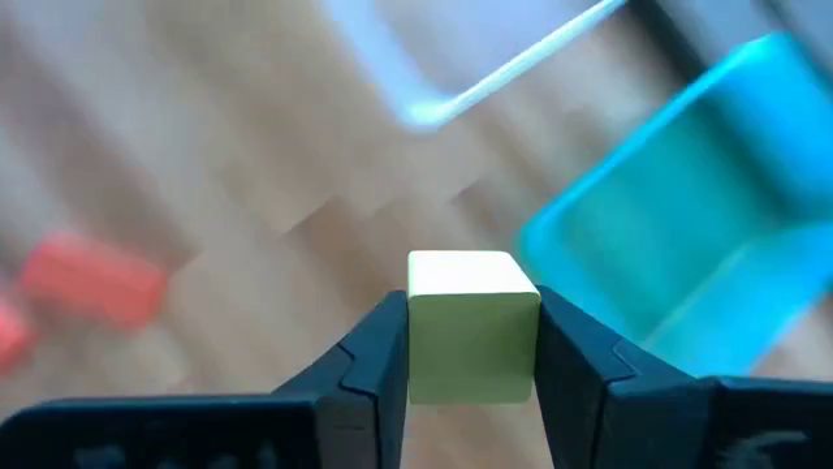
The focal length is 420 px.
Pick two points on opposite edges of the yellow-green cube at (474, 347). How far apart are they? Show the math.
True span ≈ 4.0 cm
Endpoints: (474, 250), (474, 403)
Span in the image = 403 − 250 = 153 px
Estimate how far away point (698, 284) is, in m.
0.291
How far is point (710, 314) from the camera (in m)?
0.272
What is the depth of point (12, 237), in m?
0.225
